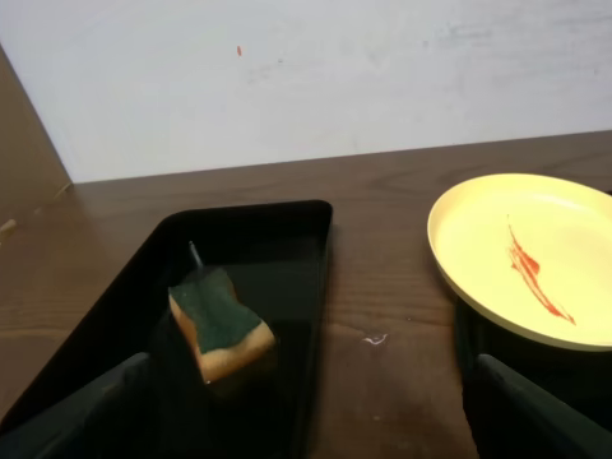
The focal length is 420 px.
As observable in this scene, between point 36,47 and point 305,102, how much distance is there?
400 millimetres

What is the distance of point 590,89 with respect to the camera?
1.688 feet

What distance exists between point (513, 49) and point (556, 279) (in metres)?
0.333

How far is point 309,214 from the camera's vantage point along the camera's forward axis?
42.1cm

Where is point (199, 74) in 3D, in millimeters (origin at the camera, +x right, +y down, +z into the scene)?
(-150, -219, 585)

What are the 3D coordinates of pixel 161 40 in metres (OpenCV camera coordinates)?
(-0.198, -0.259, 0.567)

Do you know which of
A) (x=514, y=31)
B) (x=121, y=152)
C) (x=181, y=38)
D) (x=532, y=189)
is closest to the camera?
(x=532, y=189)

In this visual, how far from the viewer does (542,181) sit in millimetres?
372

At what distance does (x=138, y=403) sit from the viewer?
81 millimetres

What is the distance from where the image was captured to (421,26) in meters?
0.506

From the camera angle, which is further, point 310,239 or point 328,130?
point 328,130

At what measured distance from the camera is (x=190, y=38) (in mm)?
560

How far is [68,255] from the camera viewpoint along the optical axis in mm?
507

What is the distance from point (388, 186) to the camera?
0.512 metres

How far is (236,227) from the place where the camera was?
1.468 ft

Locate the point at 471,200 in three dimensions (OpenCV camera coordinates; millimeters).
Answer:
(149, -26, 370)

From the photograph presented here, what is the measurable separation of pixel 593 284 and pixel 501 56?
1.095 ft

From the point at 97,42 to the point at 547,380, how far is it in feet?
2.160

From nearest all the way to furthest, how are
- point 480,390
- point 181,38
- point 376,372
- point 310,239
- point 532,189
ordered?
point 480,390 → point 376,372 → point 532,189 → point 310,239 → point 181,38

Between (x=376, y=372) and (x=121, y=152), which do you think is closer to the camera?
(x=376, y=372)

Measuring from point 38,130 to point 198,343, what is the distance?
56.2cm

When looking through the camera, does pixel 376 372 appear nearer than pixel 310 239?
Yes

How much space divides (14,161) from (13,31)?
185mm
